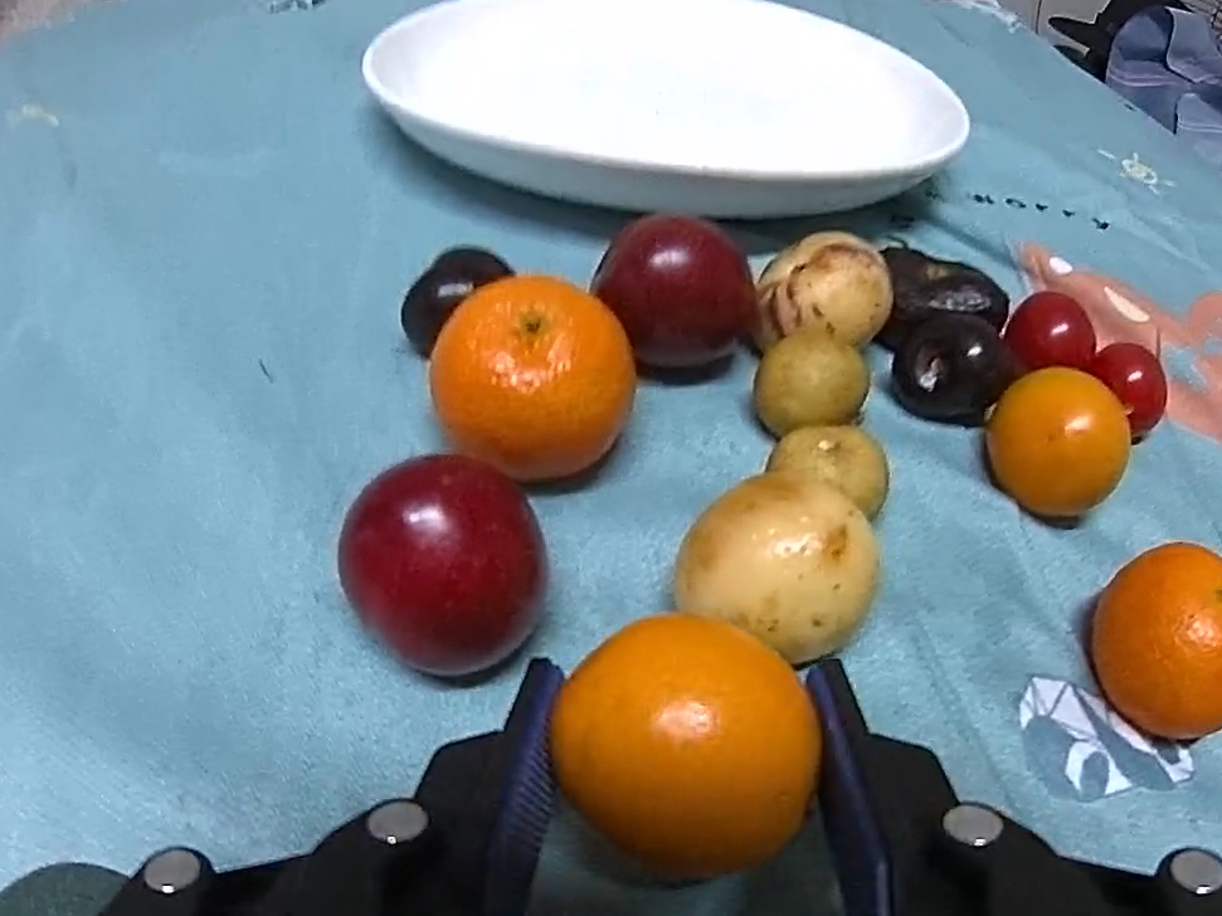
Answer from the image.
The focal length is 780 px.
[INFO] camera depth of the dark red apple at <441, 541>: 5 in.
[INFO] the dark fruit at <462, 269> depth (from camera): 7 in.
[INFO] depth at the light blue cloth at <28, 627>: 5 in.
